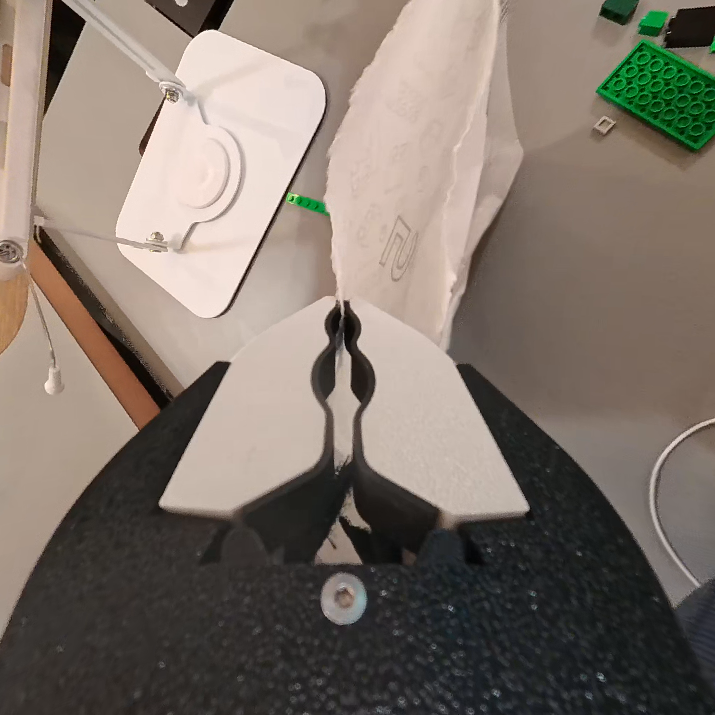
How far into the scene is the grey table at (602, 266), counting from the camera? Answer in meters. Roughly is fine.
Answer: 0.24 meters
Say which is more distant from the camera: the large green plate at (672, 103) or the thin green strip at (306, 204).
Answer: The thin green strip
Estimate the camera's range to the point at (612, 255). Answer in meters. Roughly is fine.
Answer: 0.24 meters
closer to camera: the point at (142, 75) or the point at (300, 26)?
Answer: The point at (300, 26)
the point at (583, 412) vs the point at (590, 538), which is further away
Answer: The point at (583, 412)
